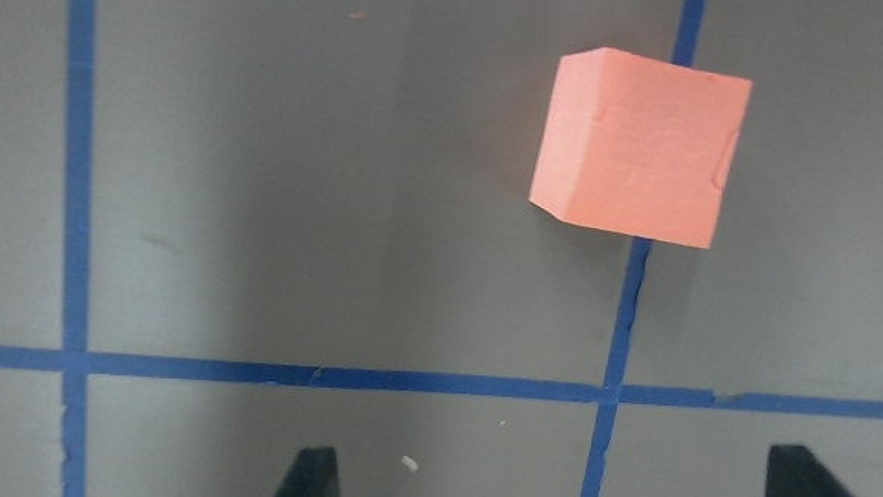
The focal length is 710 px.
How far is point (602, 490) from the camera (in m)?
0.364
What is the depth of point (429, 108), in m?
0.300
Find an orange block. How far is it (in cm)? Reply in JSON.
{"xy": [643, 131], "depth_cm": 25.9}
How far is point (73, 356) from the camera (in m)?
0.300
